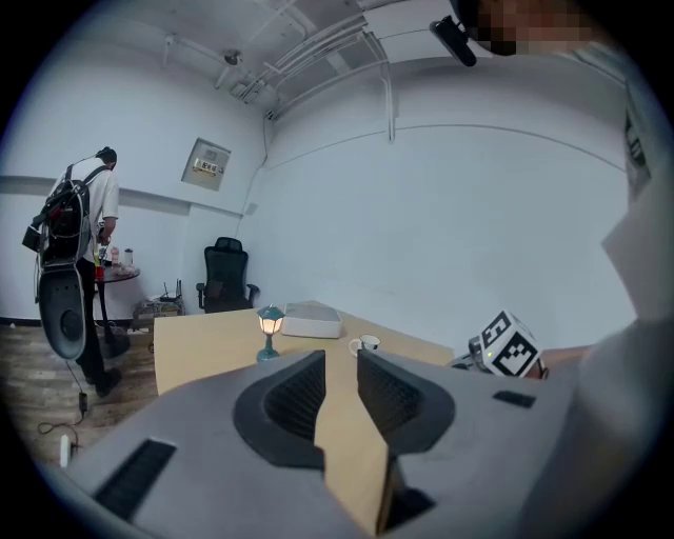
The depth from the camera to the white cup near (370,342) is 20.2 inches.
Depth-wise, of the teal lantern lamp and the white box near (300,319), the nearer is the teal lantern lamp.
